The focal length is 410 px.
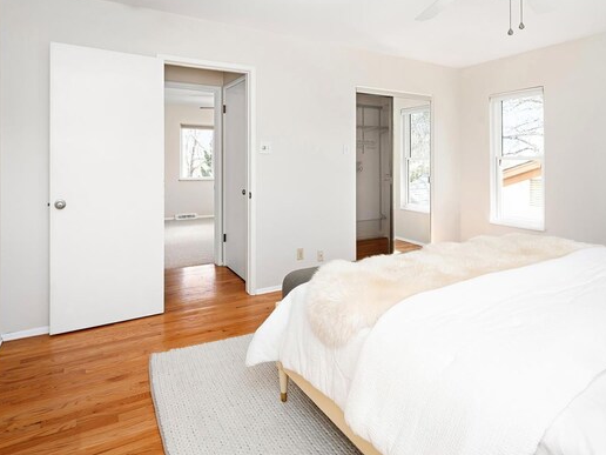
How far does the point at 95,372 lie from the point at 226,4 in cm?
273

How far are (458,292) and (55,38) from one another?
3102mm

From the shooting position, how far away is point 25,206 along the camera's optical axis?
2781mm

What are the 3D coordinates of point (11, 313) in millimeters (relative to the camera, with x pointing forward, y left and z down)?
(2783, 2053, 603)

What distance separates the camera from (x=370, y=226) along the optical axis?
16.1ft

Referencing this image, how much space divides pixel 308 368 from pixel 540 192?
3.97 metres

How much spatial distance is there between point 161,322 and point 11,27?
2290 mm

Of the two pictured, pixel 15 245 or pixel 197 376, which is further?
pixel 15 245

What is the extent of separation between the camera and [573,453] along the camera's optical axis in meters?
0.83

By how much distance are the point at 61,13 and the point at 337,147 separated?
2546 mm

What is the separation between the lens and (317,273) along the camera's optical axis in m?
1.87

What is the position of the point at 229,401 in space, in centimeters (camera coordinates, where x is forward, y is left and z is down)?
(202, 37, 88)

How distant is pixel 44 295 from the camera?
288 centimetres

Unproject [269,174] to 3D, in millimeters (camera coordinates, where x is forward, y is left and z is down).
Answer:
(3780, 315, -492)

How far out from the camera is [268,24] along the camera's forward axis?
3.52 meters

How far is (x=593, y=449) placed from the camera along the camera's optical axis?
809 mm

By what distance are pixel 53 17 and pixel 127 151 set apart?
1024 mm

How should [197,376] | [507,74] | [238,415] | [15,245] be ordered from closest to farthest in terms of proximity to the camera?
[238,415] < [197,376] < [15,245] < [507,74]

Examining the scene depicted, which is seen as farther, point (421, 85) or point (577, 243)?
point (421, 85)

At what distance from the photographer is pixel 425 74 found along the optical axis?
4.82 metres

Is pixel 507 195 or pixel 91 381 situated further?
pixel 507 195

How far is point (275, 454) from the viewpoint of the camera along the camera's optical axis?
5.36 feet

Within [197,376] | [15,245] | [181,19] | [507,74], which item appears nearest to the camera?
[197,376]
